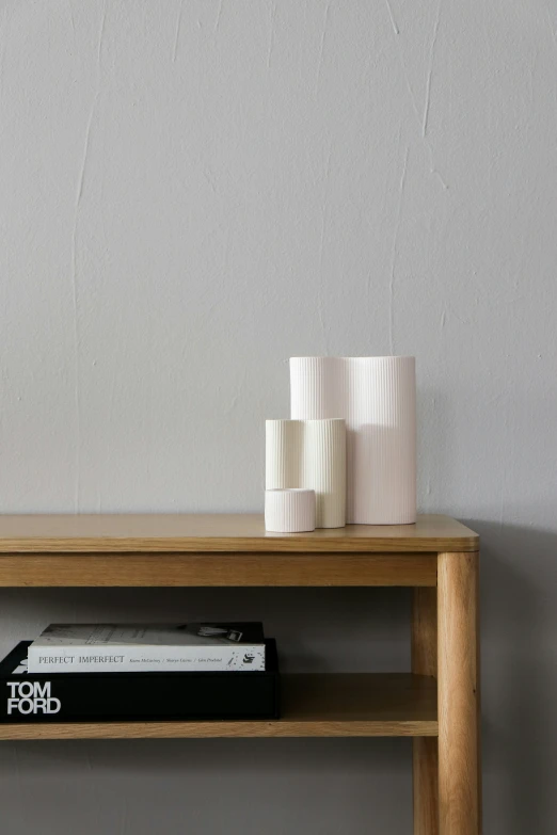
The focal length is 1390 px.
- longest dimension the white book near 147,648
- 0.28 metres
- length the white ribbed vase near 367,427 please
- 0.22 metres
- How much does the book spine near 145,659 measure along its longest side?
- 0.27 metres
- Looking at the picture, what's the actual width of the book spine near 145,659?
- 0.03 metres
- Planning a pinch grasp: is the small ribbed cup narrower than the 0.08 metres finger gap?
- Yes
- will need to grip the white ribbed vase near 367,427, how wide is it
- 0.15 metres
